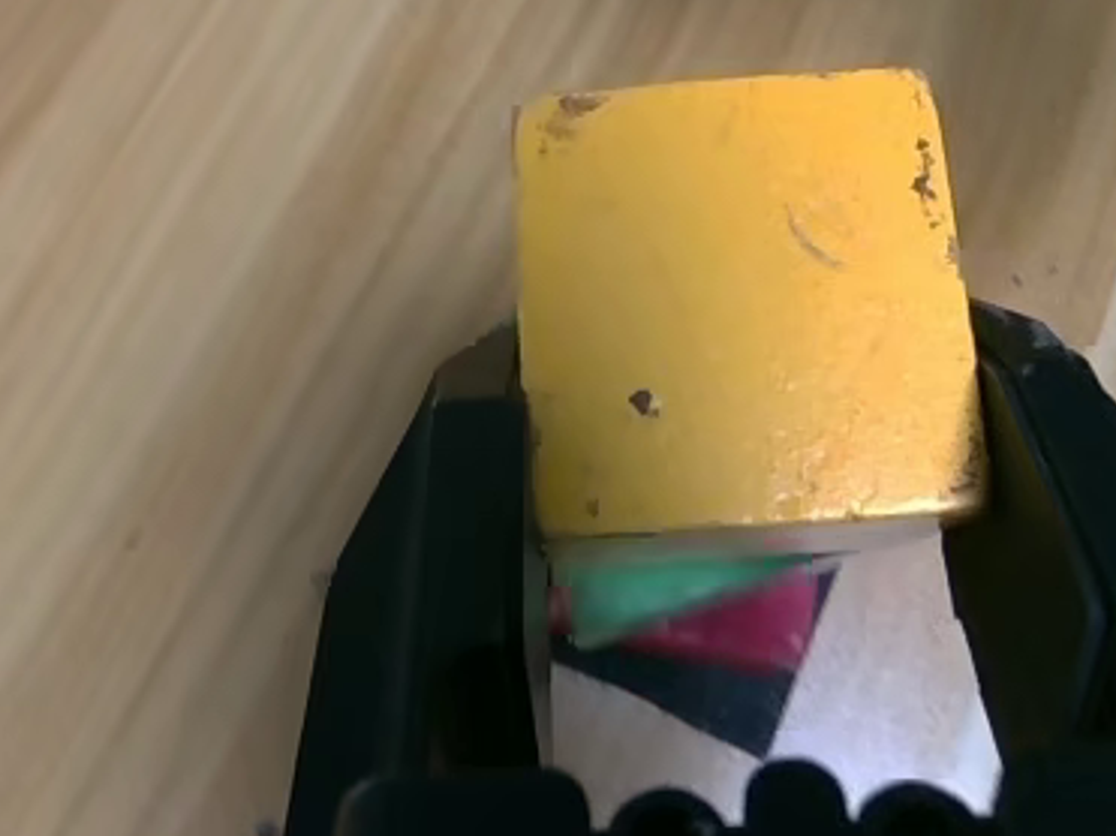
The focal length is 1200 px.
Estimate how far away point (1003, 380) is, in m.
0.097
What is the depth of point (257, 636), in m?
0.215
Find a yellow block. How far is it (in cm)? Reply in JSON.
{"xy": [741, 296], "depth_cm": 10.2}
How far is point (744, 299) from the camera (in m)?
0.102
